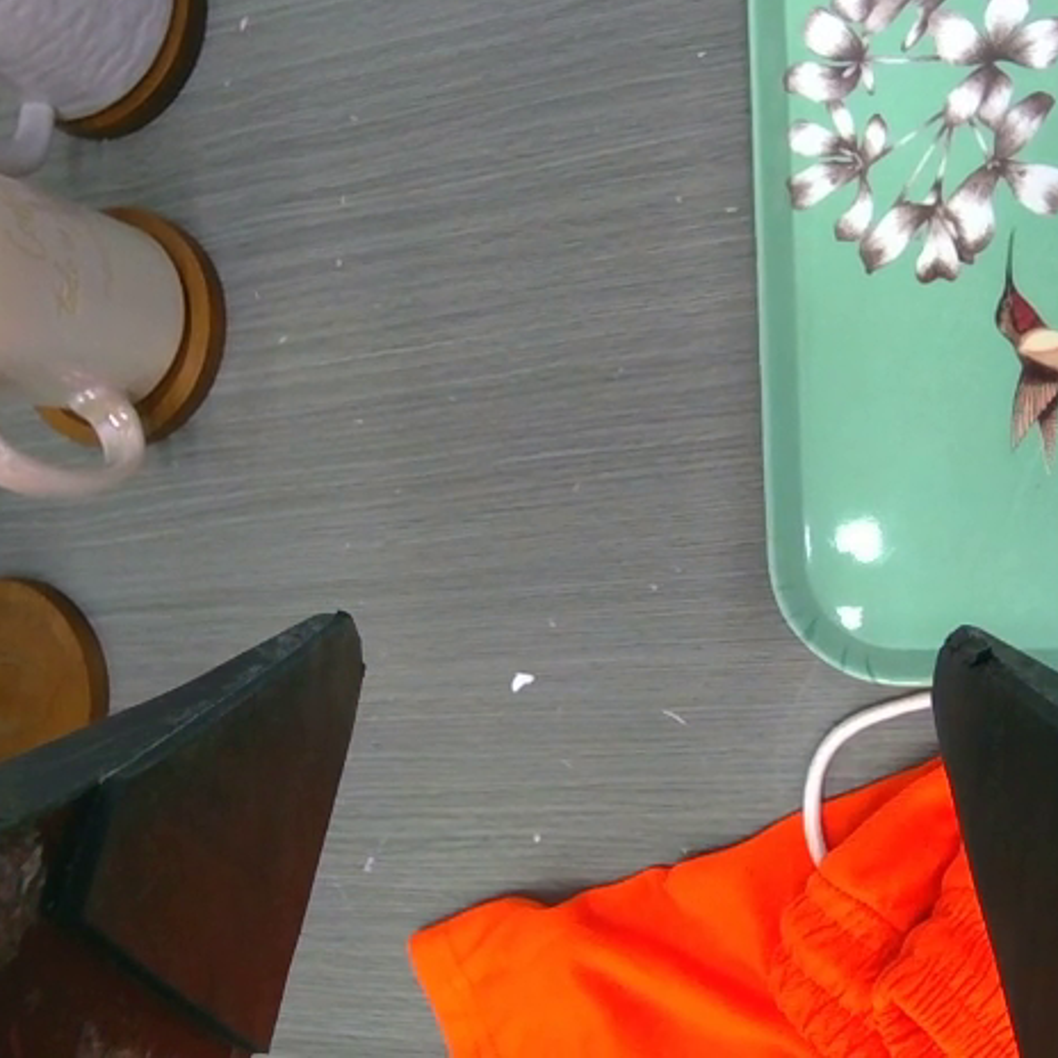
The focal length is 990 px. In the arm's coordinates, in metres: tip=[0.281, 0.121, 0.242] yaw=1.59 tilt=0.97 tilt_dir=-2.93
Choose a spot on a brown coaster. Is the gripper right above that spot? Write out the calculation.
Brown coaster: at (10, 669)
Going straight down, the gripper lands at: (815, 610)
Error right in the image: about -0.377 m
Error up in the image: about -0.030 m
Image right, in the arm's axes = (cos(yaw), sin(yaw)) = (cos(1.59), sin(1.59)) = (-0.019, 1.000)
Image up, in the arm's axes = (-sin(yaw), cos(yaw)) = (-1.000, -0.019)
Move = error right * image right + error up * image up = -0.377 * (-0.019, 1.000) + (-0.030) * (-1.000, -0.019) = (0.037, -0.376) m
Goal = tip + move = (0.281, 0.121) + (0.037, -0.376) = (0.318, -0.255) m
Length of the move = sqrt(0.037^2 + (-0.376)^2) = 0.378 m
Lined up (within 0.02 m)? 0.378 >= 0.02, so no
